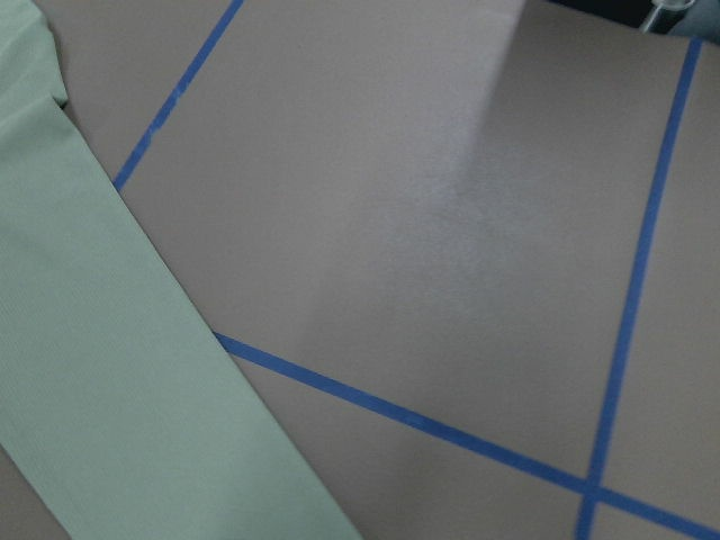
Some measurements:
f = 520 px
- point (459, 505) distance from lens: 0.333 m
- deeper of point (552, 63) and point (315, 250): point (552, 63)
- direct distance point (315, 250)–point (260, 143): 0.106 m
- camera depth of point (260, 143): 0.427 m
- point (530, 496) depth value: 0.335 m
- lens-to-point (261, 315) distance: 0.376 m
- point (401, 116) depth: 0.437 m
